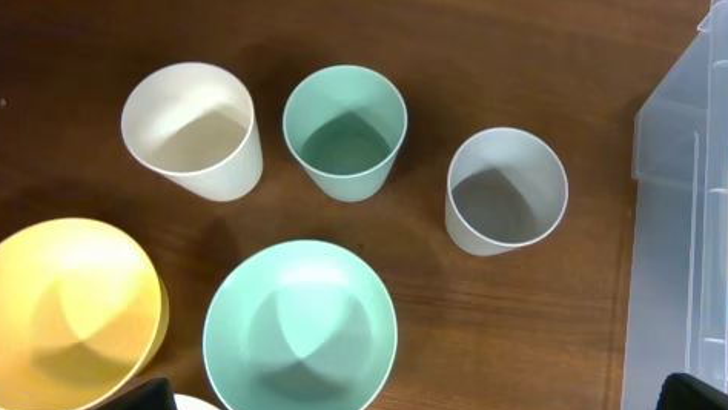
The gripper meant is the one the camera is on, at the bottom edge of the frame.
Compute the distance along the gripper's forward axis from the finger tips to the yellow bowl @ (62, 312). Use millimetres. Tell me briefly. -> 210 millimeters along the approach axis.
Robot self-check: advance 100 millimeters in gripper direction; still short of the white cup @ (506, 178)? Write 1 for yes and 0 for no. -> 1
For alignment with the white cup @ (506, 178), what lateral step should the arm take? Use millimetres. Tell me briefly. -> Approximately 61 millimeters right.
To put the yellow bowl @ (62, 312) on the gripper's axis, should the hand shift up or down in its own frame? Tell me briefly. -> Move down.
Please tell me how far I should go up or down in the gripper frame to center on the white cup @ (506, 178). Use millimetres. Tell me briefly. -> You'd move 60 millimeters down.
